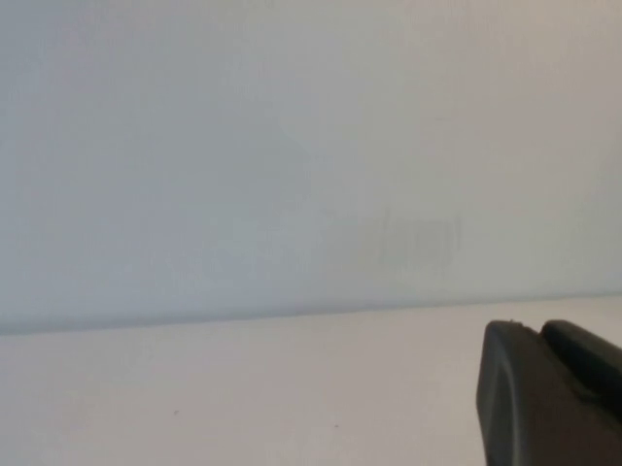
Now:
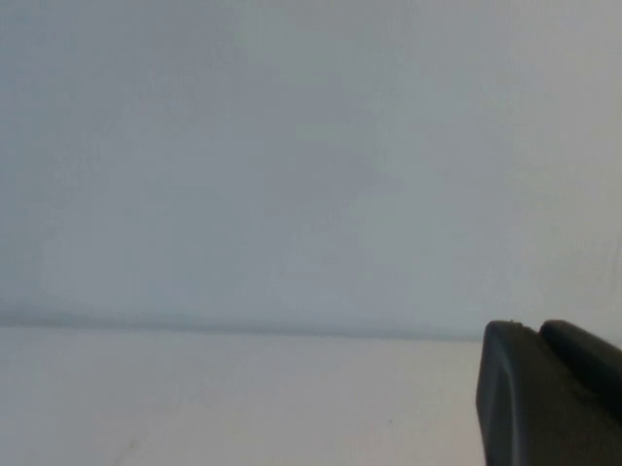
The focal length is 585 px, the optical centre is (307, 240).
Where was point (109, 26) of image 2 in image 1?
out of view
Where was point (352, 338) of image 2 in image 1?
[144, 354]
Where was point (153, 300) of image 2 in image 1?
out of view
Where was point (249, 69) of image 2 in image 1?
out of view
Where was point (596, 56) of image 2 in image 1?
[353, 67]
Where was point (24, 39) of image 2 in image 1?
out of view
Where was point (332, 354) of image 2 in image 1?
[122, 377]
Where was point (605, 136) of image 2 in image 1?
[367, 141]
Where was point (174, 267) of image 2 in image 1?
out of view
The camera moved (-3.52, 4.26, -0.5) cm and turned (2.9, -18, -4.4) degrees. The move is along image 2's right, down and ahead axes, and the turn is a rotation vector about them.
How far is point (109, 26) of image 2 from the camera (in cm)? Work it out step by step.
Same point in image 1: out of view, so can't triangulate
Depth by eye ≈ 60.0 cm
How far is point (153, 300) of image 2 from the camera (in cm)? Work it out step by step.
Same point in image 1: out of view, so can't triangulate
Depth by eye ≈ 71.4 cm
